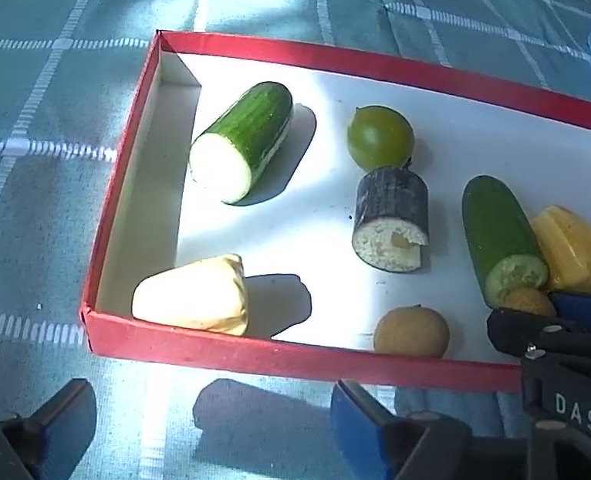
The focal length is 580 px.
The spot at pixel (515, 428) is how far from the camera, in centimetres? Tell me briefly.
Around 22.7cm.
The spot at pixel (112, 370) is how far from the camera, in centimetres? Tell me briefly.
Around 20.7cm.
The spot at pixel (579, 86) is how far from the camera, in centimetres? Tell me briefly.
Around 43.7cm.
The spot at pixel (55, 51) is how far from the camera, in centimetres? Tell me briefly.
Around 32.8cm.
The spot at pixel (319, 210) is how far from the camera, in centimetres? Tell me briefly.
Around 27.8cm.
